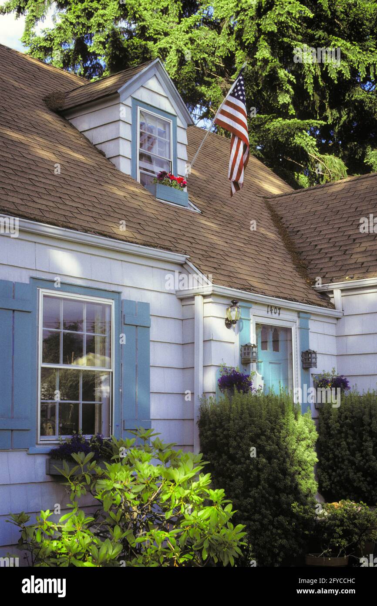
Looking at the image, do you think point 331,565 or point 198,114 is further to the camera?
point 198,114

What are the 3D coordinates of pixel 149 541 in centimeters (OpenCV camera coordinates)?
(-31, 193, 545)

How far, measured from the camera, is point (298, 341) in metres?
9.35

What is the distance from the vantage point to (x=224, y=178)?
12.5 m

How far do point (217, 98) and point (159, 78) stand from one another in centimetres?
974

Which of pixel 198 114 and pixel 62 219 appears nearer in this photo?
pixel 62 219

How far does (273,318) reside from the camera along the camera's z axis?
895 centimetres

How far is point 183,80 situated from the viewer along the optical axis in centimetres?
1897

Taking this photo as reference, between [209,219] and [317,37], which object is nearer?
[209,219]

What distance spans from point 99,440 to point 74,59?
16.7 metres

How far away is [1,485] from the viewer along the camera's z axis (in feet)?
19.3

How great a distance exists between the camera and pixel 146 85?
9773 millimetres

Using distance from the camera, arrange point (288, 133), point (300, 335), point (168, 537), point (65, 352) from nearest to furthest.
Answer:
point (168, 537) < point (65, 352) < point (300, 335) < point (288, 133)

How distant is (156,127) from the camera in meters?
9.94

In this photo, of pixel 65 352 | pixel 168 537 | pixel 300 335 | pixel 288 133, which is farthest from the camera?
pixel 288 133

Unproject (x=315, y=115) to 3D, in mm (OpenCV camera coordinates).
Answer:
(3866, -5709, 20500)

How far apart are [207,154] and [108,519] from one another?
8943mm

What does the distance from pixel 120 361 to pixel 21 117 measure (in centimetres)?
372

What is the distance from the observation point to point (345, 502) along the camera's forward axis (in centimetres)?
766

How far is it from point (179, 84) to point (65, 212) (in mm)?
12970

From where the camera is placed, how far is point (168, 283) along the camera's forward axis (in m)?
8.00

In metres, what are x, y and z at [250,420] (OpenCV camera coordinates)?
(0.66, 1.25, 7.22)

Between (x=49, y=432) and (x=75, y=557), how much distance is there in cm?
155
